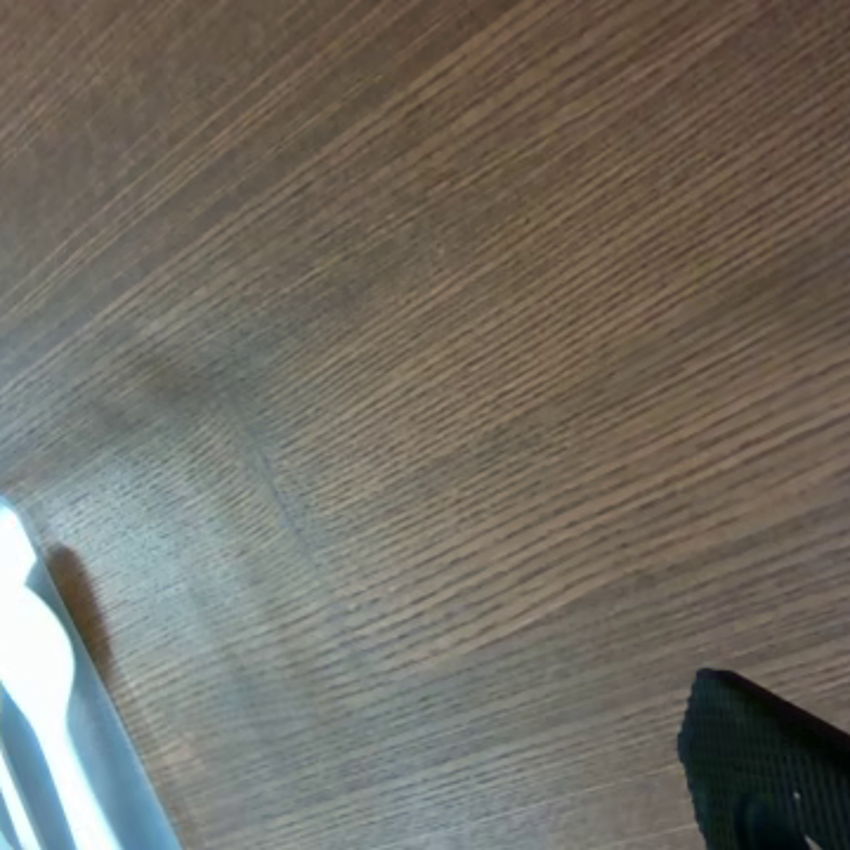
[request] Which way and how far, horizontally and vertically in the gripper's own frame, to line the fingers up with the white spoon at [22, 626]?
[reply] It's 10.1 cm to the left and 10.3 cm down in the gripper's frame.
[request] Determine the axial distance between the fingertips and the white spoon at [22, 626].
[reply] 13.9 cm more.
